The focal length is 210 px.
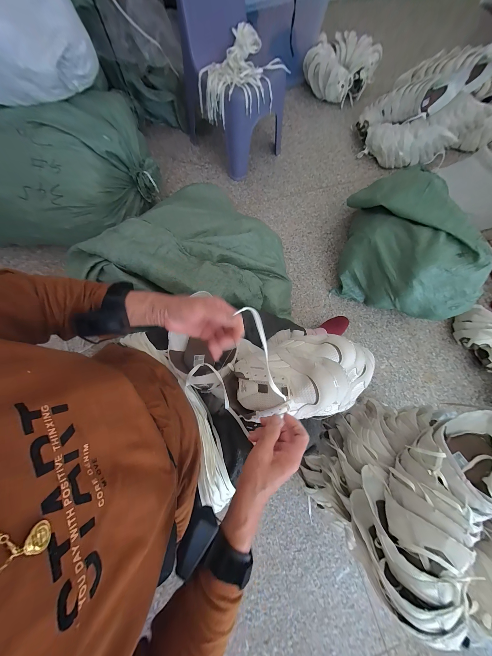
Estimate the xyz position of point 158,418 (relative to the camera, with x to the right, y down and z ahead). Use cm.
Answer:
(-14.5, 14.9, 34.7)

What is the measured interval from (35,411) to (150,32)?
1633 millimetres

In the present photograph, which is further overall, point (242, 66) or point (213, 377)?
point (242, 66)

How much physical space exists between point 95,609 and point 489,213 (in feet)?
6.044

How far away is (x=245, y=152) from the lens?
0.992m

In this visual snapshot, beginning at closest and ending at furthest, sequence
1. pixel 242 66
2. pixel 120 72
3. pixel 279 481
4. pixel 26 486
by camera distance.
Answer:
pixel 26 486 < pixel 279 481 < pixel 242 66 < pixel 120 72

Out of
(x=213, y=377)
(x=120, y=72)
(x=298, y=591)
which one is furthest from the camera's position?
(x=120, y=72)

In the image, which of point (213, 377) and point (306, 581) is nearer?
point (213, 377)

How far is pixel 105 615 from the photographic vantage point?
0.579ft

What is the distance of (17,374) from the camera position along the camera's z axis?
194 millimetres

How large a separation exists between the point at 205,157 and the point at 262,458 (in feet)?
4.532

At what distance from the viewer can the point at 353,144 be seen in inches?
45.71

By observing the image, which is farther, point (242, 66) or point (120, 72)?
point (120, 72)

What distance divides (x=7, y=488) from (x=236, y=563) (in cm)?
25.1

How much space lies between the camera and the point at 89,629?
0.532ft

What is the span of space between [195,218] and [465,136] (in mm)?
1511

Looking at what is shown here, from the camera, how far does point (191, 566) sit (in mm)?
256

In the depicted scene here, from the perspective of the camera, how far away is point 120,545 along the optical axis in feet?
0.685

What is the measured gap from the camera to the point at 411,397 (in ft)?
2.880

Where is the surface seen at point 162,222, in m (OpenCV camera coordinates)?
(-0.277, -0.349, 0.696)

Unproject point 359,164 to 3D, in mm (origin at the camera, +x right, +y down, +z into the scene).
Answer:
(618, -894, 1150)

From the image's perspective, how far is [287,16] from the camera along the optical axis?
90.8 cm

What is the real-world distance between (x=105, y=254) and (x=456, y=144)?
5.841 ft
